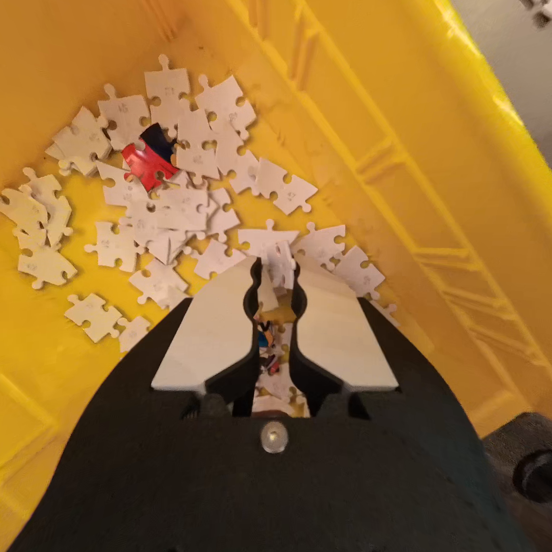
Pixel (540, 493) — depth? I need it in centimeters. roughly 94.6 cm
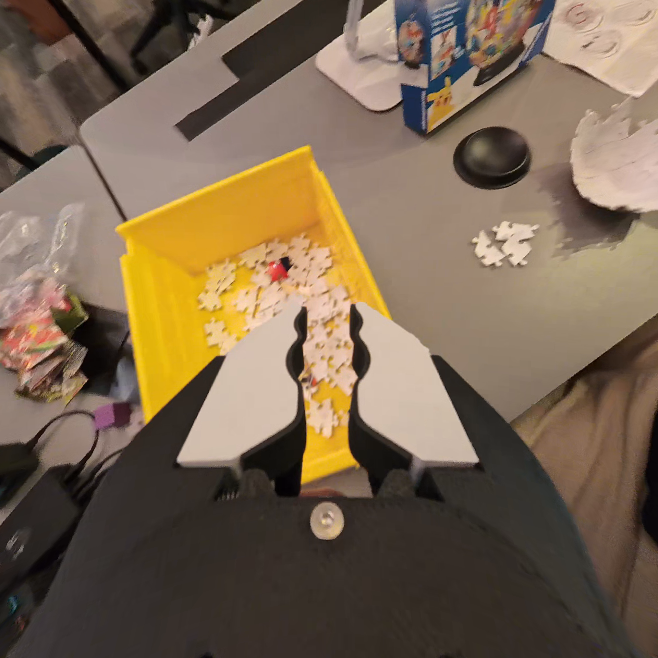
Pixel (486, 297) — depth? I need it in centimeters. roughly 31.0 cm
